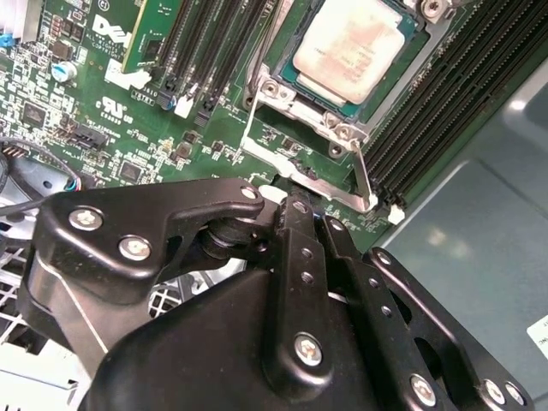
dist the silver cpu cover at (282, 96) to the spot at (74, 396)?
20.5 cm

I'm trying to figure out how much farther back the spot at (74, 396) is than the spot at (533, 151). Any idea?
3.6 cm

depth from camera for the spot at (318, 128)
18.4 cm

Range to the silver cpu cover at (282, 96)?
17.6 cm

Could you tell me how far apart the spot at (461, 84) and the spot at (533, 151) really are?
4.9 cm

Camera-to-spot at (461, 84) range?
17.6 cm

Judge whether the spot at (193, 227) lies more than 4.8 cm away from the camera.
yes

